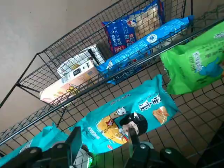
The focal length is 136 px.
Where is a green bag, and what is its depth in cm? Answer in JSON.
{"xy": [196, 66], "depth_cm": 12.1}
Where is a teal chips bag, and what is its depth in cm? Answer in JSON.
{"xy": [129, 112], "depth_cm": 14.1}
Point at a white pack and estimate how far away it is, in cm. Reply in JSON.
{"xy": [75, 71], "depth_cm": 31.9}
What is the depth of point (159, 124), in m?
0.15
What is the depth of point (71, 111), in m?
0.59
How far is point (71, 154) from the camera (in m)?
0.11
